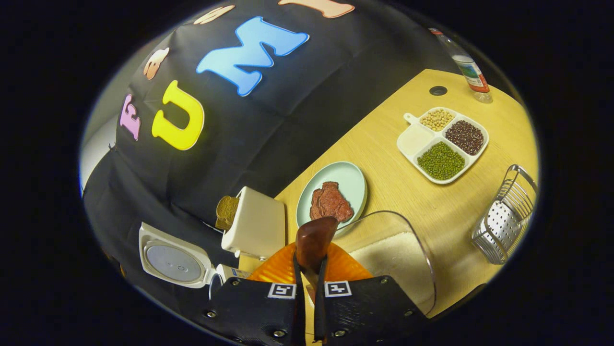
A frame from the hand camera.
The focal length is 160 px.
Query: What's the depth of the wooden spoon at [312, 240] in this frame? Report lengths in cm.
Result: 8.8cm.
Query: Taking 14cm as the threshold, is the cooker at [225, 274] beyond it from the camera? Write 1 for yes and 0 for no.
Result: 1
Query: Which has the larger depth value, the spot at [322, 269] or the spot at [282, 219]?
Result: The spot at [282, 219].
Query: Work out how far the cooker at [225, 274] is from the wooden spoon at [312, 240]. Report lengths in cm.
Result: 30.7cm.
